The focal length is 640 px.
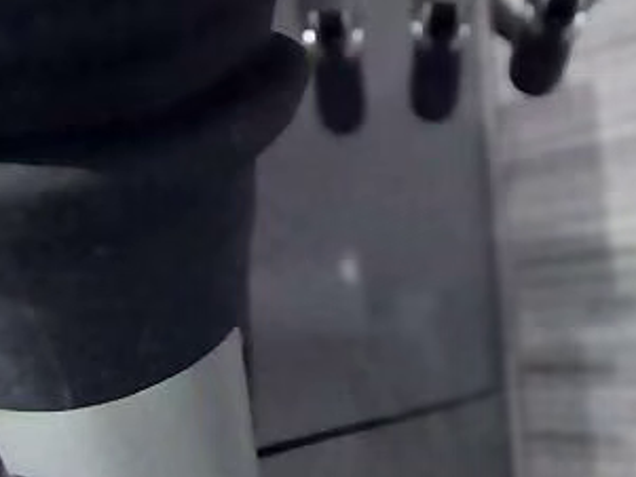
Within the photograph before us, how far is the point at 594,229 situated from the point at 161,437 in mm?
617

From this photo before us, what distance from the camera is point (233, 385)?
0.079m

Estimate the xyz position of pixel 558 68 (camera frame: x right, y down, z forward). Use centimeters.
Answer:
(5.2, -3.7, 12.9)

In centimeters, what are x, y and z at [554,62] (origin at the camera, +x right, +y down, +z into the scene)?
(5.0, -3.8, 12.7)

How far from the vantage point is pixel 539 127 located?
0.659 m

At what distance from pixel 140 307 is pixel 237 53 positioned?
0.083ft

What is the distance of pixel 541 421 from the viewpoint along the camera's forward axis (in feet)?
2.146

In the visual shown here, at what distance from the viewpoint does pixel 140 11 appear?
0.049m

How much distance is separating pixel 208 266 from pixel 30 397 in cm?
2.1

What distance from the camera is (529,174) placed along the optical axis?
2.200 ft

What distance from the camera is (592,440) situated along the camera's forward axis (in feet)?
2.010

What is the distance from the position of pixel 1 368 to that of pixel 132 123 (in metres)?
0.028

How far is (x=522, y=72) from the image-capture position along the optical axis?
13.5 cm

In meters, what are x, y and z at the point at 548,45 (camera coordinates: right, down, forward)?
(0.048, -0.040, 0.123)

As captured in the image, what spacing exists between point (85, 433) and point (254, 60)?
0.135ft

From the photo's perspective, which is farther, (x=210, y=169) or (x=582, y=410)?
(x=582, y=410)

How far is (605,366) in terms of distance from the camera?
603 millimetres

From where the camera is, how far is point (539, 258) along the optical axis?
2.162 ft

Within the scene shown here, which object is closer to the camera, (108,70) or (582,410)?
(108,70)
